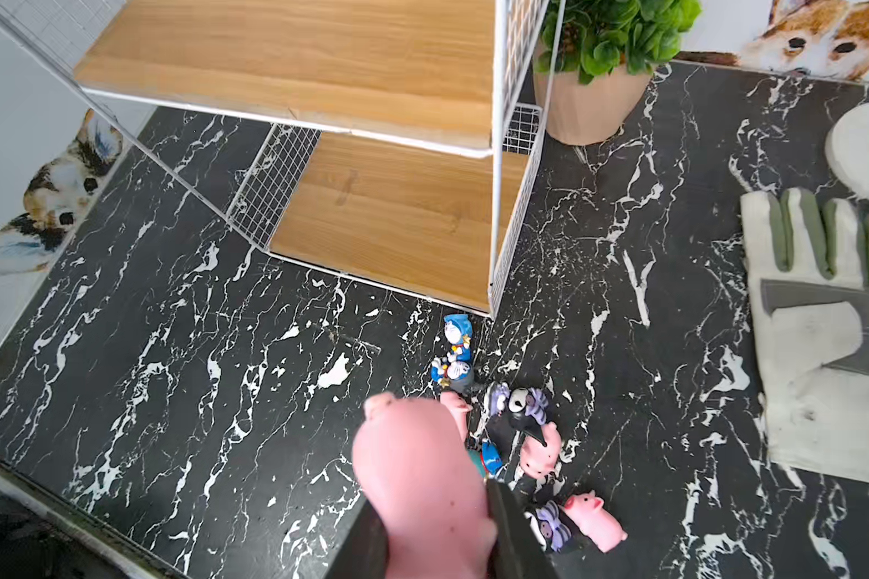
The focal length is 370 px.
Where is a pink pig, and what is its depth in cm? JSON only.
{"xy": [416, 472], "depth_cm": 7.8}
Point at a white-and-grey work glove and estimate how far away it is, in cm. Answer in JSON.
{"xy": [855, 418], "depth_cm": 32.3}
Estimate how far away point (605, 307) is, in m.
0.391
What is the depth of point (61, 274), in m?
0.520
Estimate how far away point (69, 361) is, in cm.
47.3
